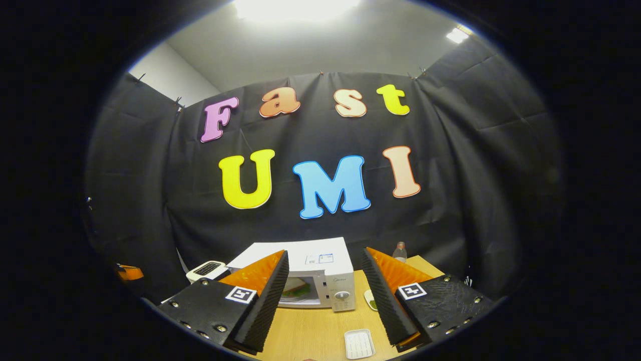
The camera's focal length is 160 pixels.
Input: Say the depth of the point at [408, 174]. A rough figure will do. Write numbers in words.
Output: Seventy-eight centimetres.
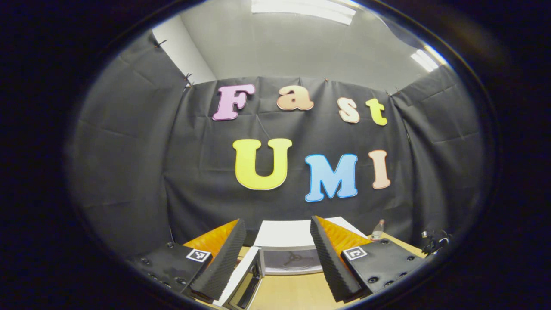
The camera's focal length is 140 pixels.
Input: Say the depth of the point at [345, 243]. A rough figure will do. Write numbers in words.
Output: Eight centimetres.
